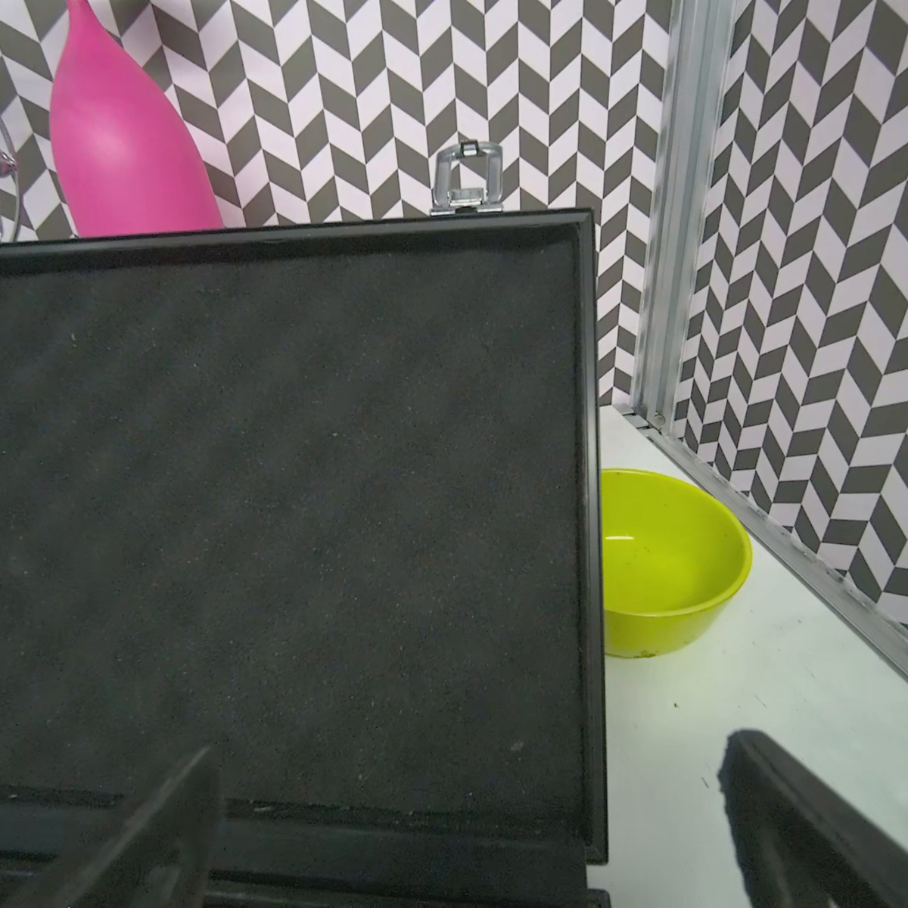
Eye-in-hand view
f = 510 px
How far ahead of your fingertips is the lid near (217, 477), counting only the way the gripper faces? No need to be exact. Reply in plain English. Along the tool axis, the lid sits beyond the tool tip by 107mm.
Q: lateral offset of the lid from the end effector's fingertips. No need to be exact. Reply in plain English. Laterally, the lid lies away from the gripper tips by 80mm left.
